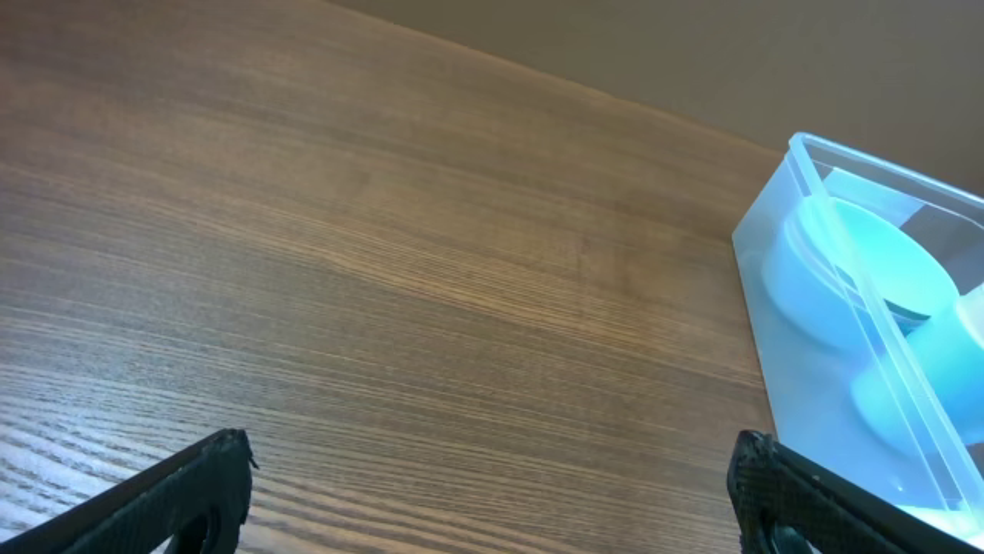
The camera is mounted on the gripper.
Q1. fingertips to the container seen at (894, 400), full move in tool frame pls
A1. 186 millimeters right, 79 millimeters down, 110 millimeters forward

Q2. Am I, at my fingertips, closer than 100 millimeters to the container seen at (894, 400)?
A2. No

